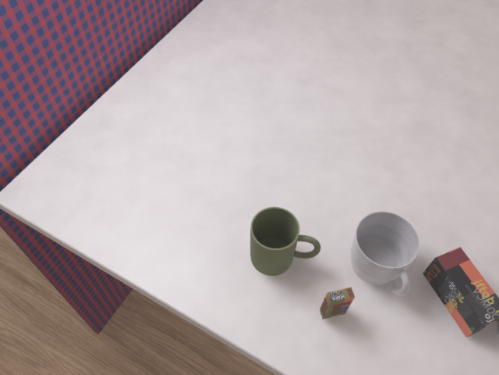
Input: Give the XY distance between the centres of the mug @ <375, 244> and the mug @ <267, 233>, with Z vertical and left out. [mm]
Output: 165
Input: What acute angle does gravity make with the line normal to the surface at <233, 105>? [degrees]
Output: 0
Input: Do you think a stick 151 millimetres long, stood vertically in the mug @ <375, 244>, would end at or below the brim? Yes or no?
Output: no
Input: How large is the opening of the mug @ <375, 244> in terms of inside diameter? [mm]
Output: 90
